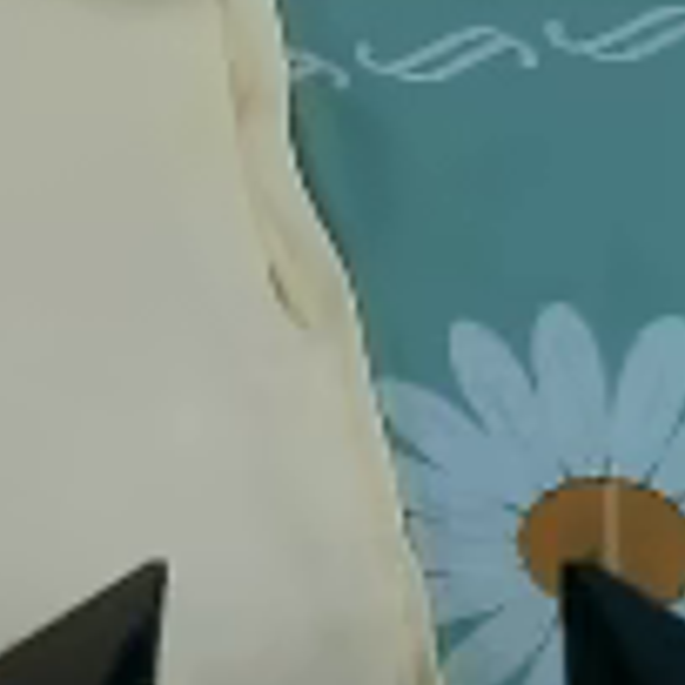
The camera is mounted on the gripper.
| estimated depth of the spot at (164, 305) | 0.335 m |
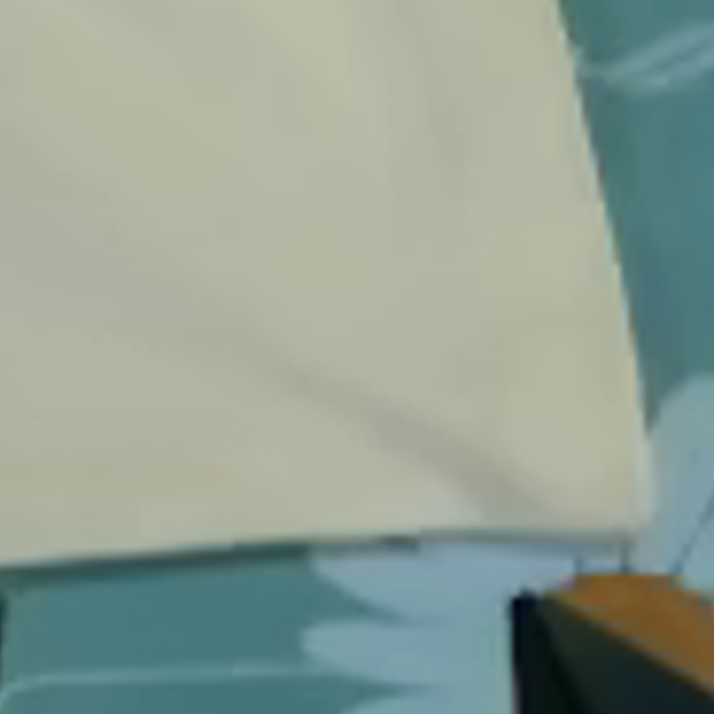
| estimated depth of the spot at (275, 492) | 0.333 m |
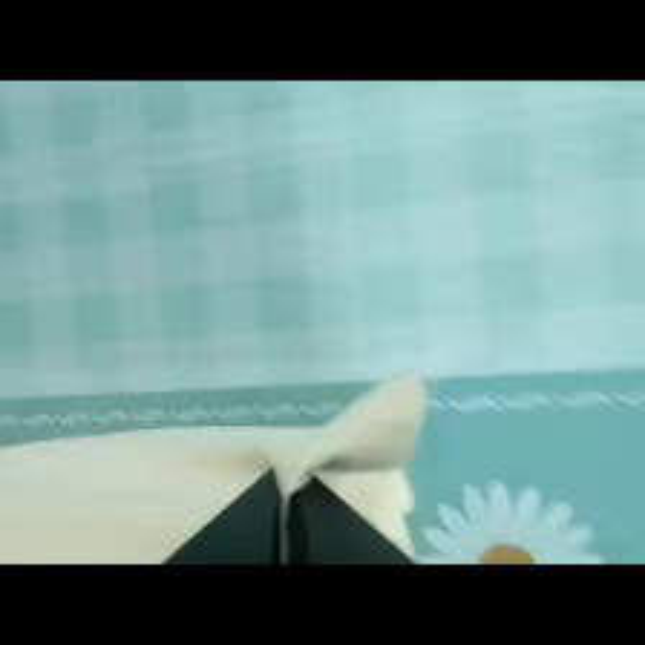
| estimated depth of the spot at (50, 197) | 0.531 m |
